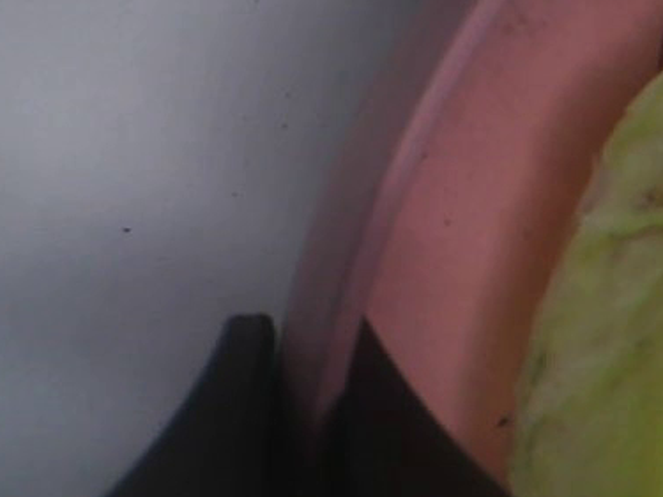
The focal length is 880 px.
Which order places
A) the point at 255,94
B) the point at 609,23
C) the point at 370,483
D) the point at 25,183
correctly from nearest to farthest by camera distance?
the point at 370,483 < the point at 609,23 < the point at 25,183 < the point at 255,94

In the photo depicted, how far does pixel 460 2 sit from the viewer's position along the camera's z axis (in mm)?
93

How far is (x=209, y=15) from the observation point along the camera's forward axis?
20.0 centimetres

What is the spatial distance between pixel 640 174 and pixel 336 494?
62mm

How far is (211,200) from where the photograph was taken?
216 millimetres

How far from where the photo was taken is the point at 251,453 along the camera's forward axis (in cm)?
8.6

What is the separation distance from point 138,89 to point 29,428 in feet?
0.278

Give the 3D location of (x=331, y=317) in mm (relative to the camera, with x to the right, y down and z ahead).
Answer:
(0, 7, 95)

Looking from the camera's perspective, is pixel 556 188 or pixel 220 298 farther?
pixel 220 298

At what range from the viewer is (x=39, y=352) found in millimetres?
208

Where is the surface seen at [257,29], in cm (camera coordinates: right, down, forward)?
(-1.8, -5.3, 20.7)

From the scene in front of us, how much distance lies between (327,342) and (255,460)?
1.6cm

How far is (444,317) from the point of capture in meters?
0.129

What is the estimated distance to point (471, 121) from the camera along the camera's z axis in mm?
123

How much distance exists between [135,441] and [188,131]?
0.080 meters

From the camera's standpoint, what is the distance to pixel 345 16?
0.218m

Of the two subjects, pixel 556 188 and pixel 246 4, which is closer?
pixel 556 188

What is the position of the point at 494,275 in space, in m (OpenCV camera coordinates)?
(0.023, 0.004, 0.130)

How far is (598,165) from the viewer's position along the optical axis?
126 millimetres

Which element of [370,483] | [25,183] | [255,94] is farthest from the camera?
[255,94]

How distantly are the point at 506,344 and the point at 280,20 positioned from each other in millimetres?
110

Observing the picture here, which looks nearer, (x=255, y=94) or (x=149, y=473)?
(x=149, y=473)
